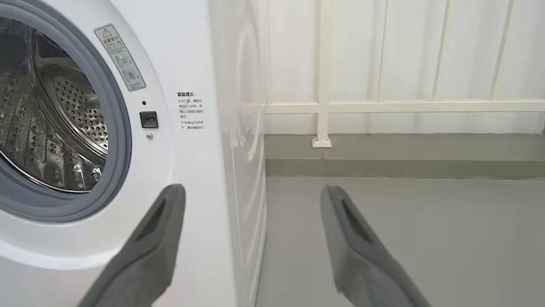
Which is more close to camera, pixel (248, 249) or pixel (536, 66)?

Pixel (248, 249)

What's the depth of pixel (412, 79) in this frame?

54.4 in

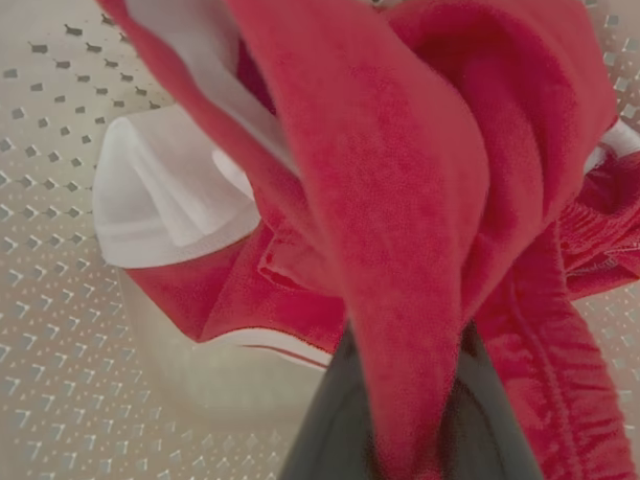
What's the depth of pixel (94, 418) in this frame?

9.5 in

